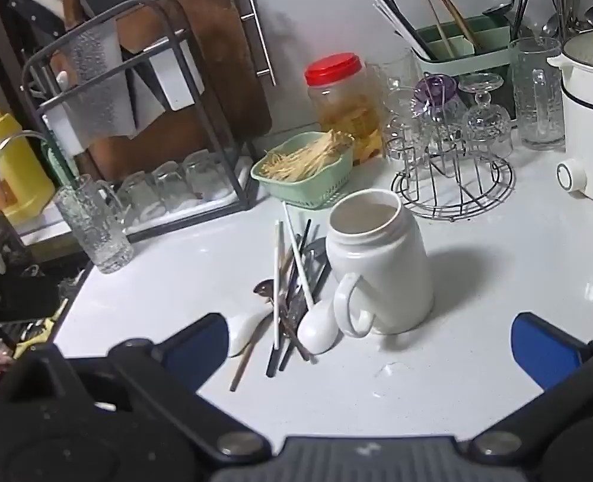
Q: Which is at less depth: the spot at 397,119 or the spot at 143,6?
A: The spot at 397,119
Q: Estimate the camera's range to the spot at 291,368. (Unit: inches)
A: ~17.1 inches
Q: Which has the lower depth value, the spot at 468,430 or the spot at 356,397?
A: The spot at 468,430
